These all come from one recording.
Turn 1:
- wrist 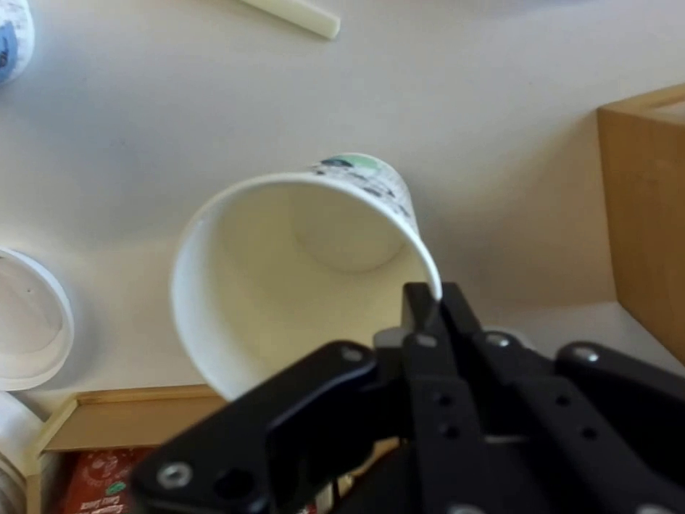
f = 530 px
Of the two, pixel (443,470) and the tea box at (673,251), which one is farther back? Farther: the tea box at (673,251)
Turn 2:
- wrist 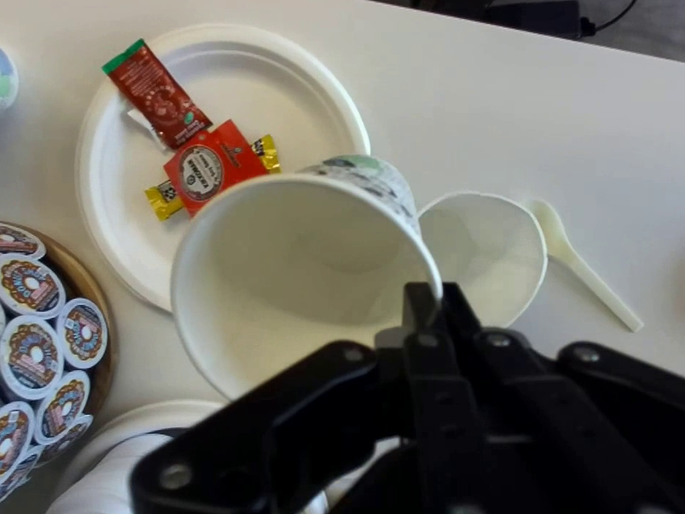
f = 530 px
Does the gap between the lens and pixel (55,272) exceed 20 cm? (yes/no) Yes
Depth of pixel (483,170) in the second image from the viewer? About 42.1 cm.
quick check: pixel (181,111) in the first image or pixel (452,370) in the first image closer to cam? Pixel (452,370) in the first image, I think.
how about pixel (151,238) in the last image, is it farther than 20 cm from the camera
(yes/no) Yes
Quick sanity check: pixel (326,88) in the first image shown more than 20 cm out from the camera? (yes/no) Yes
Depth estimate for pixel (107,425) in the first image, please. About 30.9 cm from the camera.
